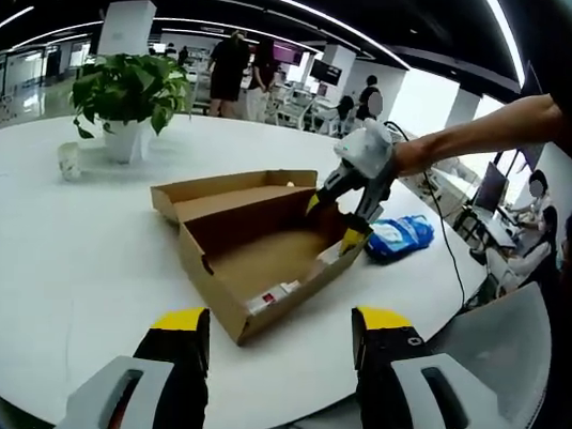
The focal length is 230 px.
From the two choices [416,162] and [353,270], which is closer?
[416,162]

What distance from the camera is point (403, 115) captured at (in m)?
4.799

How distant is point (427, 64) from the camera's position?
379.8cm

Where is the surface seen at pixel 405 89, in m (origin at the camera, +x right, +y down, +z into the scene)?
(3.147, -3.255, 4.642)

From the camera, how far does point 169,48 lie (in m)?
4.142

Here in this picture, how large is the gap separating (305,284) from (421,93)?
19.979ft

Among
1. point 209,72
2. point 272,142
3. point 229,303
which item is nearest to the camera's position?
point 229,303

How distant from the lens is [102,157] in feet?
1.565

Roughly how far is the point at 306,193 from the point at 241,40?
8.970 ft

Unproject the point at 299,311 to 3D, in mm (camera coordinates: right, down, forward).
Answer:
(21, 146, 318)

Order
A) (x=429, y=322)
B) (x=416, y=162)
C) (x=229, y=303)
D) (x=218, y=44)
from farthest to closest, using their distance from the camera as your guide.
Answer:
1. (x=218, y=44)
2. (x=429, y=322)
3. (x=416, y=162)
4. (x=229, y=303)

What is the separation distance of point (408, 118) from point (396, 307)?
5786mm

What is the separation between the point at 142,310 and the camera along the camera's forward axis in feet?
0.775

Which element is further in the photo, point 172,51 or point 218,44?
point 172,51

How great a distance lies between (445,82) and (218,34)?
6154 mm

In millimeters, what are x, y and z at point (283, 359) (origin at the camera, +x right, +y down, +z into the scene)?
(-2, 188, 248)

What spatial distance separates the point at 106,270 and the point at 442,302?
66.6 centimetres

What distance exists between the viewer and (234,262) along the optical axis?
0.357 metres

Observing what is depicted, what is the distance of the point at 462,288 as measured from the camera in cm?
46.8

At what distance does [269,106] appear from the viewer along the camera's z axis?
10.438 ft

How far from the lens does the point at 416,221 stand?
57.2 cm

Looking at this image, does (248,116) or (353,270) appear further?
(248,116)

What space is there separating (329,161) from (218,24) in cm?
631.4
